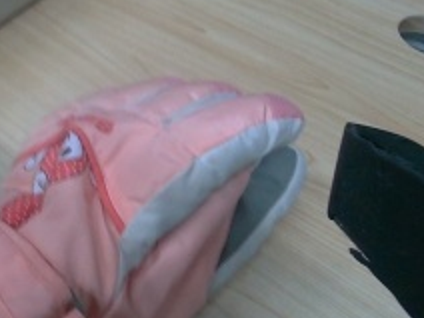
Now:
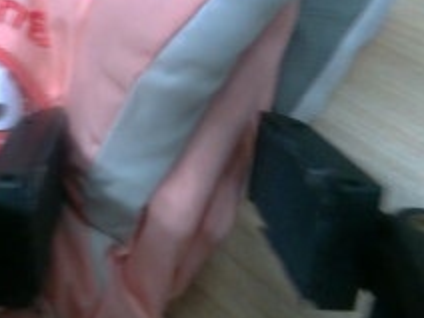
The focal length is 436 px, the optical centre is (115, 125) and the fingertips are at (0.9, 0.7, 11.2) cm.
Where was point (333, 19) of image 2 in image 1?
[263, 200]
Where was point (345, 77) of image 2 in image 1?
[267, 237]
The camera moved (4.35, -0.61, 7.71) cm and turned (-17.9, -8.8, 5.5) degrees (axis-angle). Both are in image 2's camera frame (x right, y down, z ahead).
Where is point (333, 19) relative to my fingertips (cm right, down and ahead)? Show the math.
Same point in image 1: (263, 200)
Lens distortion: small, but the point shifts too little to triangulate reliably
Estimated depth ≈ 12.5 cm
Right of the camera = (x - centre x) · depth / focal length = (333 - 115) · 12.5 / 436 = 6.2 cm
Down from the camera = (y - centre y) · depth / focal length = (19 - 125) · 12.5 / 436 = -3.0 cm
Offset = (right, down, depth) - fingertips = (6.2, -3.0, 12.5) - (0.9, 0.7, 11.2) = (5.3, -3.7, 1.3) cm
Between the fingers? no
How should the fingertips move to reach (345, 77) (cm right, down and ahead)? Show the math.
Same point in image 1: (267, 237)
Lens distortion: small
Without the rotation = (267, 237) rotated by (17.9, 8.8, -5.5) degrees = (346, 82)
Parallax in y = 82 - 77 = 5 px, too small to triangulate
Estimated depth ≈ 14.4 cm
Right of the camera = (x - centre x) · depth / focal length = (345 - 115) · 14.4 / 436 = 7.6 cm
Down from the camera = (y - centre y) · depth / focal length = (77 - 125) · 14.4 / 436 = -1.6 cm
Offset = (right, down, depth) - fingertips = (7.6, -1.6, 14.4) - (0.9, 0.7, 11.2) = (6.7, -2.3, 3.2) cm
Between the fingers? no
